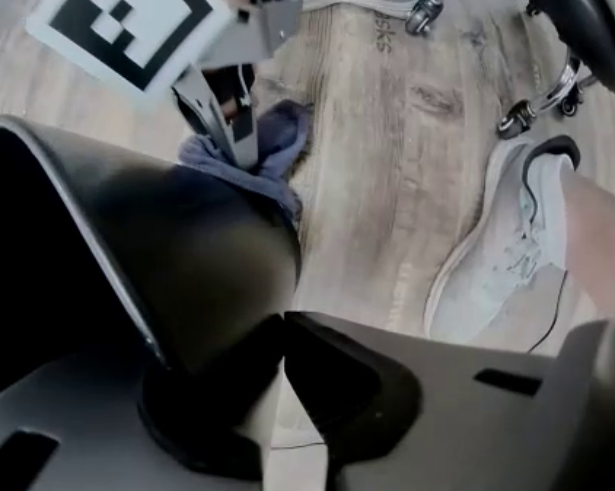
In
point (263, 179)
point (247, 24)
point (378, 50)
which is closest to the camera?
point (247, 24)

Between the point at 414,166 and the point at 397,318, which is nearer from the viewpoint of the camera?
the point at 414,166

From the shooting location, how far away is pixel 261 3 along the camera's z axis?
0.084 metres

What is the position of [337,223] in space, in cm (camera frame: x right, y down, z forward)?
(3.9, -2.7, 28.4)

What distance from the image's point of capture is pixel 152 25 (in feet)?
0.152

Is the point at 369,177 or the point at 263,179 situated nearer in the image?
the point at 263,179

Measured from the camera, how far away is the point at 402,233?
286mm

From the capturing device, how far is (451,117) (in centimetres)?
25.6

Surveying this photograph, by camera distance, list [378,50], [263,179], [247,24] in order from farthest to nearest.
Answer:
[378,50] → [263,179] → [247,24]

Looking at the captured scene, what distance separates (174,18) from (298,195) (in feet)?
0.764

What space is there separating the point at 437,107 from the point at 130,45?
0.348m

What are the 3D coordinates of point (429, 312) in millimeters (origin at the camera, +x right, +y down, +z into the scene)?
(166, 95, 292)

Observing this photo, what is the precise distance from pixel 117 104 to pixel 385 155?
17.57 inches

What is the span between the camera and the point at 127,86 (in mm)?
58

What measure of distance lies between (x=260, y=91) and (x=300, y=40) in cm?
10.3

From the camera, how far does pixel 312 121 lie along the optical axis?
0.258 meters

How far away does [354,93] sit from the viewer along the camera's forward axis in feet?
0.823

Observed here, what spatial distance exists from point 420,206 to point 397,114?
4.97 inches

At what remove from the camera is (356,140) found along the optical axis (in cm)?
26.3

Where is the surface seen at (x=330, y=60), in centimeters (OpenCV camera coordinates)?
(4.1, -25.2, 24.1)

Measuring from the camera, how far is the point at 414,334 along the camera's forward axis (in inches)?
12.34

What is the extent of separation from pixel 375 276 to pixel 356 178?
0.428 feet
